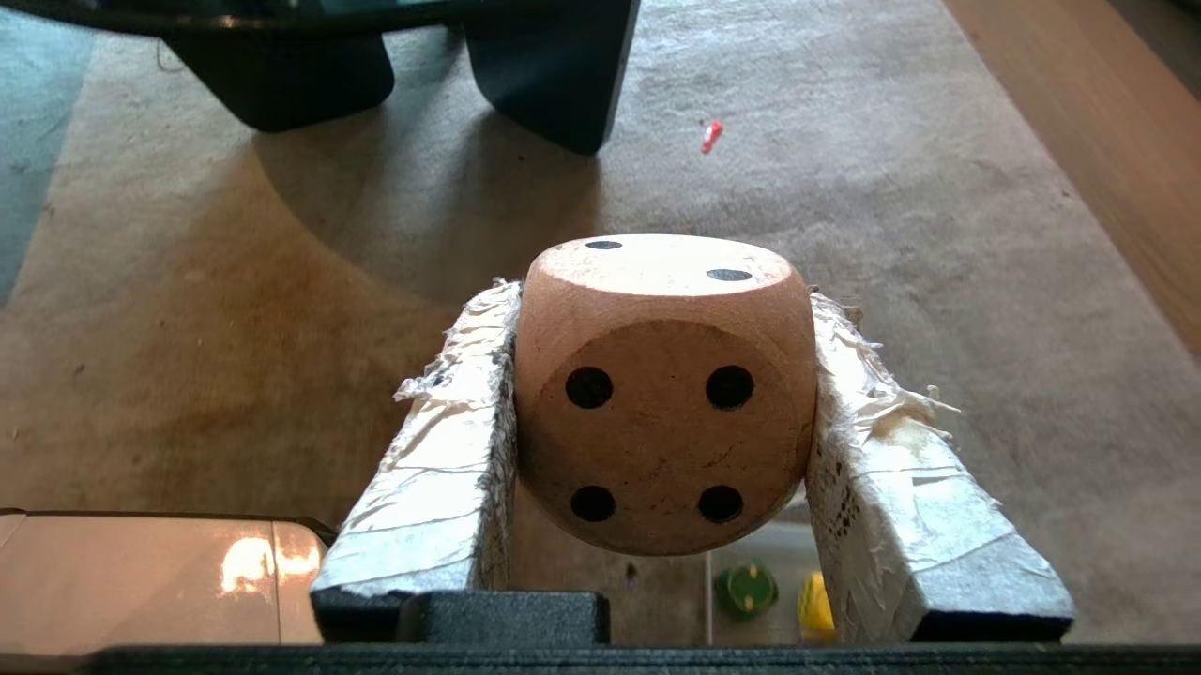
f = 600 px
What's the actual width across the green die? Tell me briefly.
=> The span of the green die from edge to edge is 5.9 cm.
